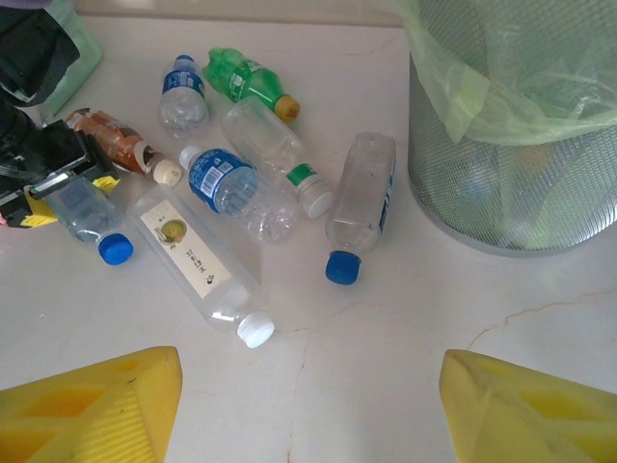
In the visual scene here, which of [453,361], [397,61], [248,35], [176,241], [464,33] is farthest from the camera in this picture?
[248,35]

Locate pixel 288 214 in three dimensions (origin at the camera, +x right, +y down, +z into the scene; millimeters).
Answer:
(-19, -18, 396)

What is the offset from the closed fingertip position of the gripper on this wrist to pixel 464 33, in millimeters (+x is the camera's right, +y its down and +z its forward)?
(84, -141, 109)

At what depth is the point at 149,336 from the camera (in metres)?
0.385

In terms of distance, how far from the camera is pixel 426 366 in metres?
0.332

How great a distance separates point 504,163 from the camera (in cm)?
26.6

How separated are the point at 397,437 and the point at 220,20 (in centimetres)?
69.6

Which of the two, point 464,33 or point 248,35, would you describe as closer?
point 464,33

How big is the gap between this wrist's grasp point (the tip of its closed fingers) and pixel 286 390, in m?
0.269

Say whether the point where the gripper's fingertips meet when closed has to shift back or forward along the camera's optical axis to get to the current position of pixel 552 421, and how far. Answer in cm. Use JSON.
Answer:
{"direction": "back", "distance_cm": 3.2}

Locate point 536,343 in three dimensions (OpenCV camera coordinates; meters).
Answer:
(0.200, 0.098, 0.327)

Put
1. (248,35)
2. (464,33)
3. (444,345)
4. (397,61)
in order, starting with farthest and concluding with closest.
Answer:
(248,35) → (397,61) → (444,345) → (464,33)

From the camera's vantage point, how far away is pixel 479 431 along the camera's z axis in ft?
0.247

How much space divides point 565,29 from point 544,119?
5.6 centimetres

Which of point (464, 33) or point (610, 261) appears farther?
point (610, 261)

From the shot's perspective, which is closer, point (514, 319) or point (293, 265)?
point (514, 319)

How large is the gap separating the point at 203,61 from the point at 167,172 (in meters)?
0.250

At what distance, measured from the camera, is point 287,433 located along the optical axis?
12.69 inches

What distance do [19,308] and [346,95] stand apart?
475 mm

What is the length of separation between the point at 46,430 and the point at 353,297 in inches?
12.92

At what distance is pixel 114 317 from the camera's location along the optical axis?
40.1 centimetres

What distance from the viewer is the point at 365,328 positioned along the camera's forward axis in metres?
0.357

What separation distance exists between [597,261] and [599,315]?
5.4 centimetres

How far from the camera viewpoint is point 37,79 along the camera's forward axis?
0.310 m

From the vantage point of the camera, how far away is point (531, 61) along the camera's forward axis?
0.187 m

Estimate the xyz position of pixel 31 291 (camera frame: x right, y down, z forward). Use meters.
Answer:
(-0.318, 0.070, 0.433)

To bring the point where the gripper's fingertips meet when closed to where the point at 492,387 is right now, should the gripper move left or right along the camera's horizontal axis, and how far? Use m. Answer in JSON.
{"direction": "right", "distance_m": 0.034}
